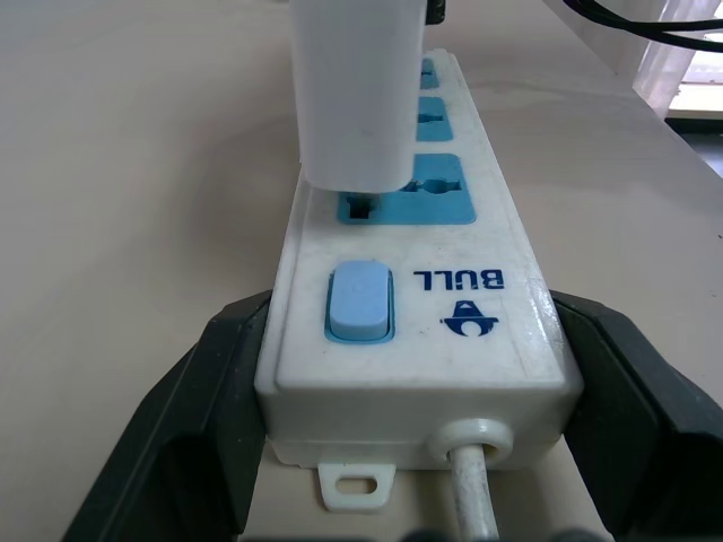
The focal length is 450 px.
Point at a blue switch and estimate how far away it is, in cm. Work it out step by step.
Position in the image: (359, 300)
Edge pixels: (327, 302), (393, 302)
Size in pixels = 393 - 327 = 66 px
Physical size ≈ 1.3 cm
Distance = focal length × physical size / size in pixels = 450 × 1.3 / 66 = 8.9 cm
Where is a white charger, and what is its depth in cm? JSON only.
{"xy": [356, 92], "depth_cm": 6.7}
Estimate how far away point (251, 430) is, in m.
0.074
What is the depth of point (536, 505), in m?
0.088
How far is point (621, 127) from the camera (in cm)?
21.5
